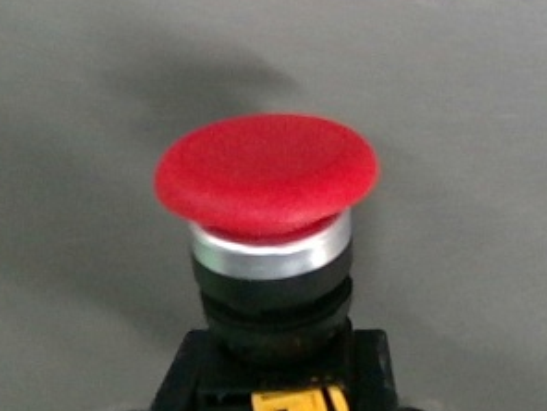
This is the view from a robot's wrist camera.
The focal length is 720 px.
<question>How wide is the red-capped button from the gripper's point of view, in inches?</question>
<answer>1.5 inches</answer>
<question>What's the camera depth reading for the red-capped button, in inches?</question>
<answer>4.7 inches</answer>
